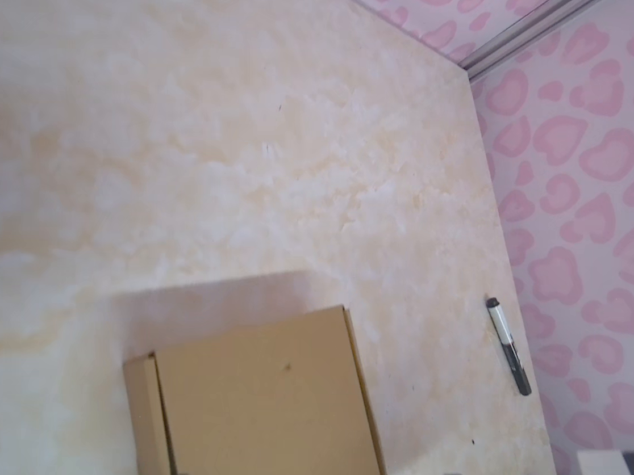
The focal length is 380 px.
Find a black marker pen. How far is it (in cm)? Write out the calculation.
Location: (507, 347)
Edge pixels: (490, 297), (527, 396)
Size in the image = √((527 - 490)² + (396 - 297)²) = 106 px
Physical size ≈ 15.1 cm
Depth = focal length × physical size / size in the image = 380 × 15.1 / 106 = 54.1 cm
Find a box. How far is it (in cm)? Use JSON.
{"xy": [274, 440], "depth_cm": 23.3}
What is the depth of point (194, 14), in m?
0.320
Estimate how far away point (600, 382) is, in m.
0.605
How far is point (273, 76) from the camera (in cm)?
36.4
